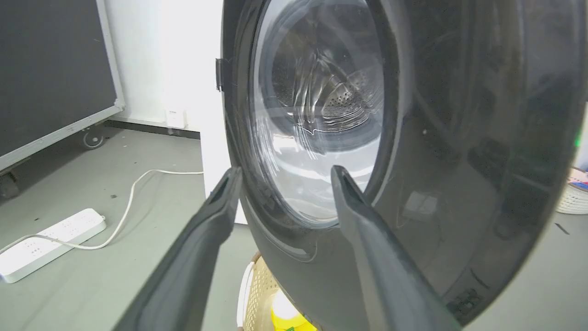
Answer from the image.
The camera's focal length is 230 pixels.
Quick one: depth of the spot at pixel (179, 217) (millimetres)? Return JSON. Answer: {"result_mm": 725}
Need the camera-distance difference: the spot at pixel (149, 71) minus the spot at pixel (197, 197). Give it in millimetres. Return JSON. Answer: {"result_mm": 212}
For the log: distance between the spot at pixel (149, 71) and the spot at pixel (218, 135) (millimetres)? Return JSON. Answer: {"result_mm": 764}
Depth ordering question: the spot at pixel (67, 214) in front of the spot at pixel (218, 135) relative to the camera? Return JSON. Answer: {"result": false}
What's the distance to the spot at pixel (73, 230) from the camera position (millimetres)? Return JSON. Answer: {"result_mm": 609}
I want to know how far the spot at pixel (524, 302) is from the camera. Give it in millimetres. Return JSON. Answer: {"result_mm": 589}
